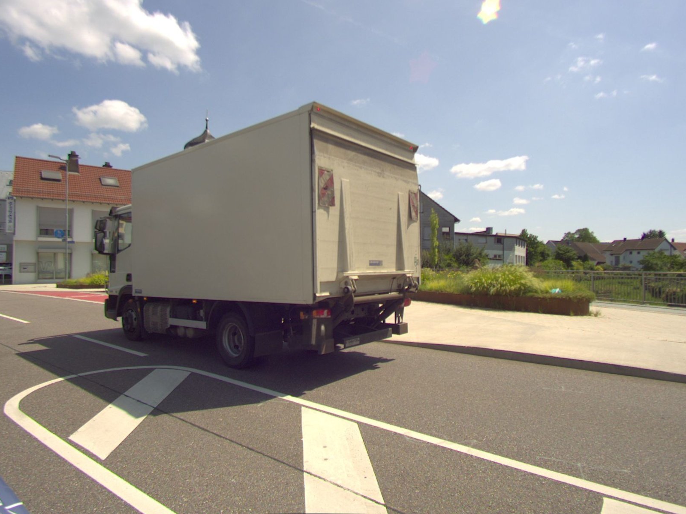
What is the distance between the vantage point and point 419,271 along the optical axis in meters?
4.80

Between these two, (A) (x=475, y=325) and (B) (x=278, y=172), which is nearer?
(B) (x=278, y=172)

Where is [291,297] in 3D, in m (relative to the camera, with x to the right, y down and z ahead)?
(-0.59, 0.45, 4.82)

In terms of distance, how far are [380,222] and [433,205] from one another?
126 cm

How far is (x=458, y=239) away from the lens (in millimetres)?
5826

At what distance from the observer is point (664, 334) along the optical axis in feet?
26.7

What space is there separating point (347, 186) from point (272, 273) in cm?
141

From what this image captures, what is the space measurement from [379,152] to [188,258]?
337cm

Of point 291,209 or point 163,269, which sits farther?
point 163,269

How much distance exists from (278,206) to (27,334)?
271 inches

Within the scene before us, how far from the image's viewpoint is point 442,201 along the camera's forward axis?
18.1ft

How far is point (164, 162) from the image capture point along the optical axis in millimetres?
6517

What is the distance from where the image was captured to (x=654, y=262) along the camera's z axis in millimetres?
77263

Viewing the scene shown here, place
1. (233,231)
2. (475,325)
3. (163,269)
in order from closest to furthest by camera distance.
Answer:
(233,231), (163,269), (475,325)

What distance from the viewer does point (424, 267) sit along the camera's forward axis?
5.06 meters

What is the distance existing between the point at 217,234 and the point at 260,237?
0.87 m

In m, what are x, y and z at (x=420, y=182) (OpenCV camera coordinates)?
(0.90, -0.84, 5.04)

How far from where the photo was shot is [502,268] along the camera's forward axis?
1221 cm

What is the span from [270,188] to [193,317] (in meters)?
2.33

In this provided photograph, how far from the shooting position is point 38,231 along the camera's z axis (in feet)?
95.5

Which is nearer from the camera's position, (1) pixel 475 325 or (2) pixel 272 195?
(2) pixel 272 195

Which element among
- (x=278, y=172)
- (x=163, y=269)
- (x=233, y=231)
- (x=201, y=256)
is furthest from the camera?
(x=163, y=269)

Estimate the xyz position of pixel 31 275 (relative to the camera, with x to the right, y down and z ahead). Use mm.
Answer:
(-21985, 1271, 28980)
